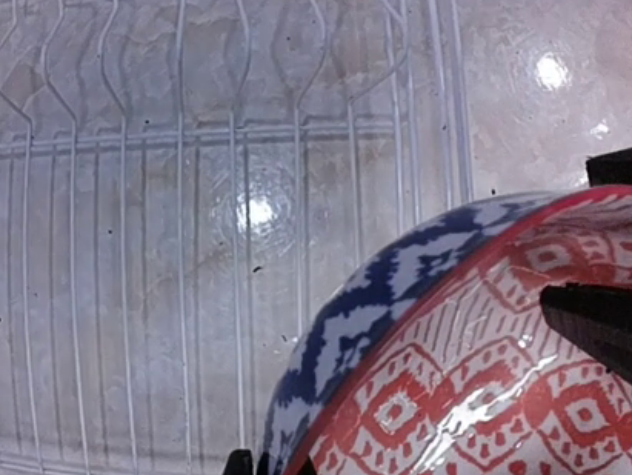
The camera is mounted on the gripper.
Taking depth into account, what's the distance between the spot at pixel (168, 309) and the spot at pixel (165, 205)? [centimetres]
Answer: 5.9cm
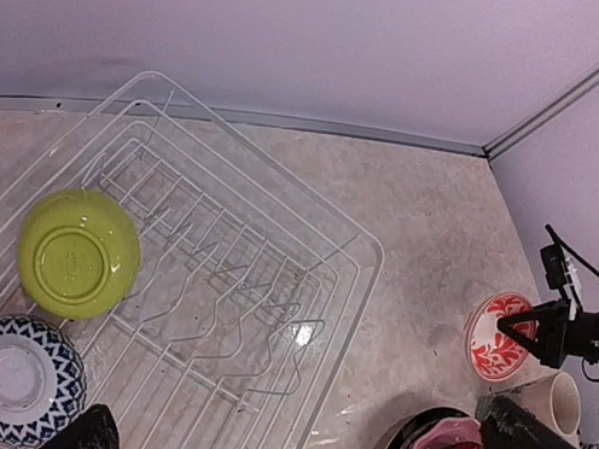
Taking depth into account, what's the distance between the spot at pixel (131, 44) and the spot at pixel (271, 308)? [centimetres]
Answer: 33.7cm
